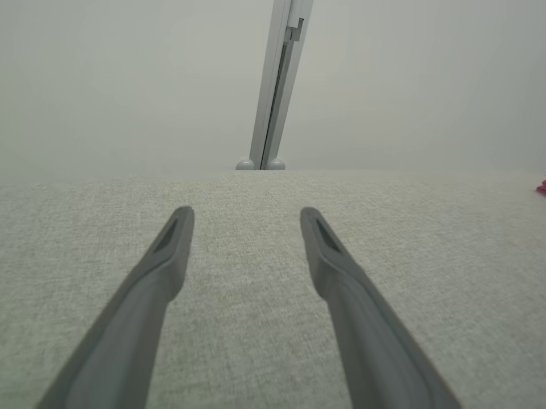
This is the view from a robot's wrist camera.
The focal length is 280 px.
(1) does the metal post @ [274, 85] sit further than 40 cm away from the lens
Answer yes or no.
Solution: yes
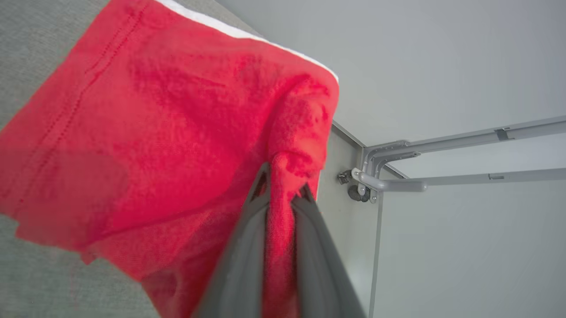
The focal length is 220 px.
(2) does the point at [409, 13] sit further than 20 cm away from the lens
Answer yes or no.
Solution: yes
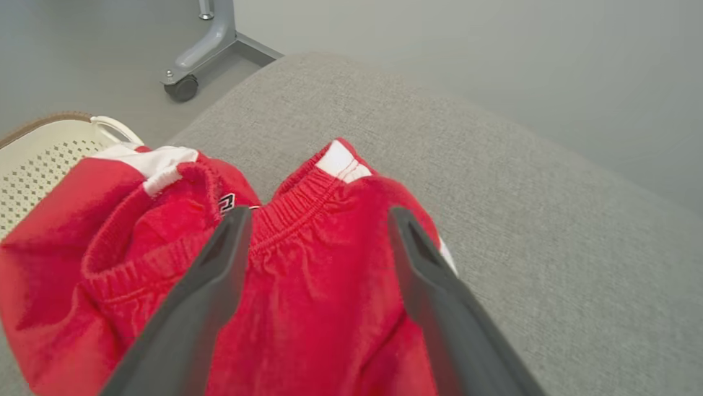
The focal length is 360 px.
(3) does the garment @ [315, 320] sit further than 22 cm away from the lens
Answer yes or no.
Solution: no
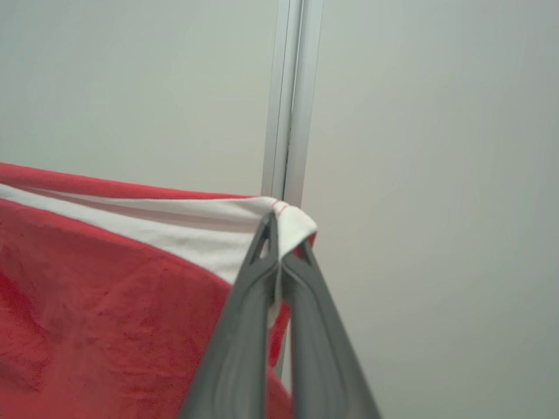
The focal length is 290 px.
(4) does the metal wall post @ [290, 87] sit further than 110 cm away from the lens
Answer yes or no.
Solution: no
